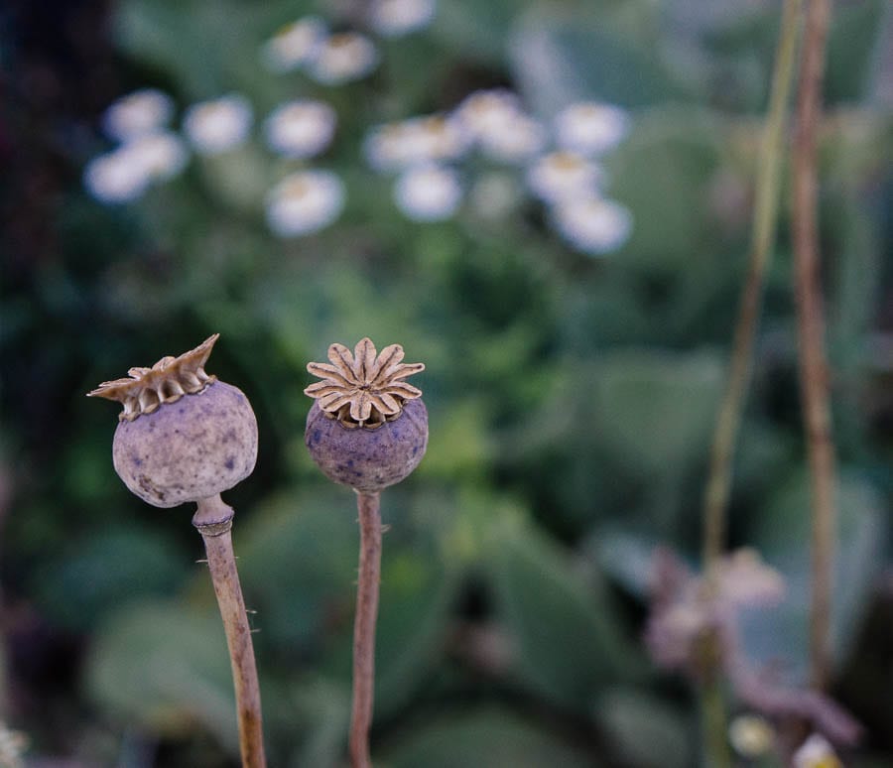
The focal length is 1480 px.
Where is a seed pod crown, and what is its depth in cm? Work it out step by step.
Position in the image: (160, 382)
Opposite edges: (87, 396), (219, 336)
Size in pixels = sqrt((219 - 87)**2 + (396 - 336)**2) = 145 px
Real size ~ 3.1 cm
Distance = focal length * real size / size in pixels = 1480 * 3.1 / 145 = 31.6 cm
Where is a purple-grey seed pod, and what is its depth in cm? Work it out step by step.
Position in the image: (182, 431)
Opposite edges: (148, 369), (213, 494)
Size in pixels = sqrt((213 - 148)**2 + (494 - 369)**2) = 141 px
Real size ~ 3.1 cm
Distance = focal length * real size / size in pixels = 1480 * 3.1 / 141 = 32.5 cm
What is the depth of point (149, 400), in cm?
32.2
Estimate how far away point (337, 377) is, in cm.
33.0
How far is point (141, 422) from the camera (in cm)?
32.1
